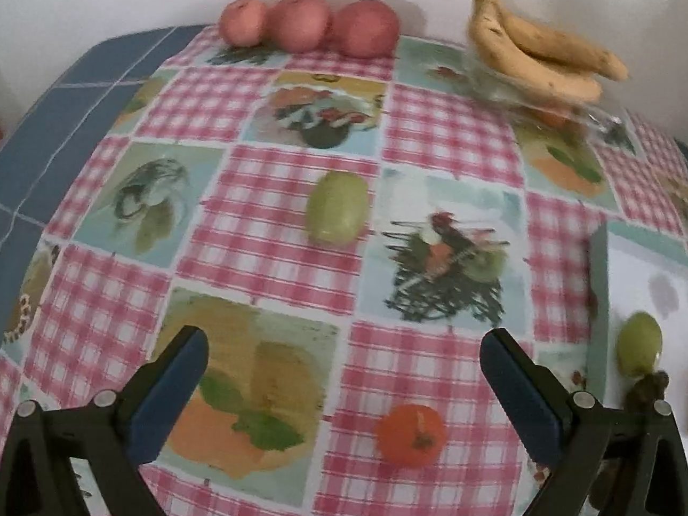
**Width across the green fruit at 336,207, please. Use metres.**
0.039 m

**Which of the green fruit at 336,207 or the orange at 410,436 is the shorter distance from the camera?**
the orange

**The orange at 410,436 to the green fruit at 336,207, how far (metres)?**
0.137 m

